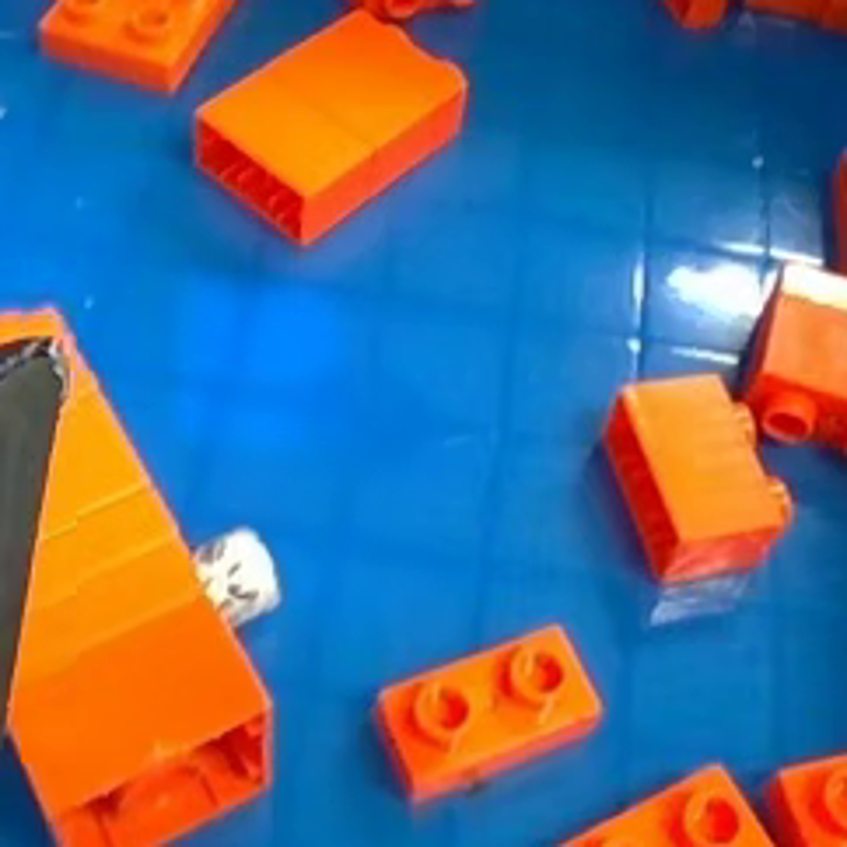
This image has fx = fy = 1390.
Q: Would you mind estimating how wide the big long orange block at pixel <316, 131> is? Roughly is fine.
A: 0.03 m.
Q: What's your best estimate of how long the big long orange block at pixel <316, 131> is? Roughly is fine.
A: 0.05 m.
